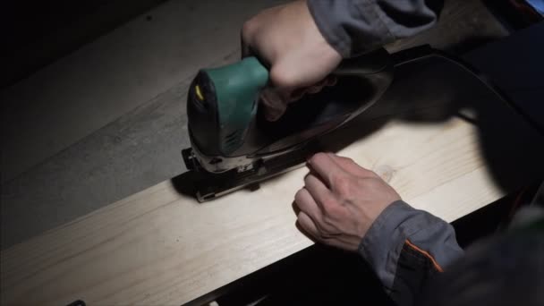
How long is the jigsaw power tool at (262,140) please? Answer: approximately 220 mm
